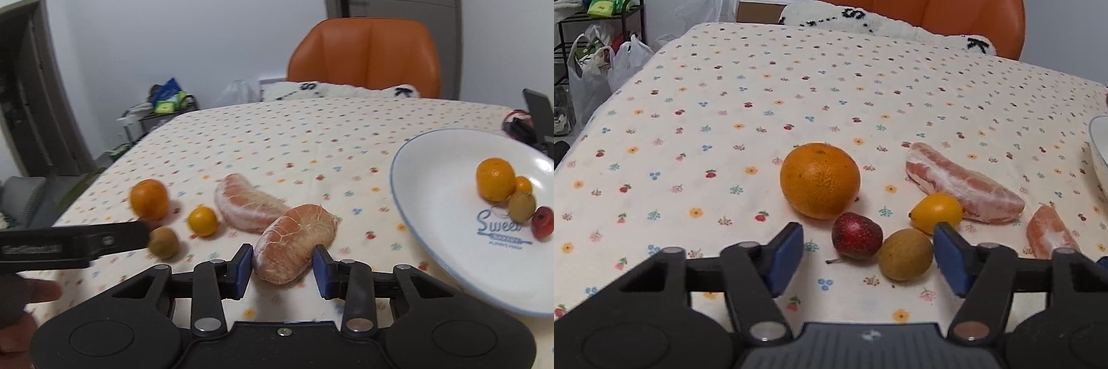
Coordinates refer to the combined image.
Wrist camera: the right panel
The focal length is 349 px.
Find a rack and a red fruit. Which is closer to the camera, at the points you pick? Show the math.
Rack: at (643, 20), depth ≈ 138.9 cm
Red fruit: at (857, 237), depth ≈ 15.8 cm
Comparison: 15.8 < 138.9
Closer: red fruit
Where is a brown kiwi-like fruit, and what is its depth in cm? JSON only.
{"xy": [905, 254], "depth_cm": 15.7}
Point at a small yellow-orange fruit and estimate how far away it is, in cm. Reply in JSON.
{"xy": [937, 211], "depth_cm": 18.6}
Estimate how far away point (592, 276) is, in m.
0.12
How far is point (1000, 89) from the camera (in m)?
0.40
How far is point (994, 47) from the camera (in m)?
0.69
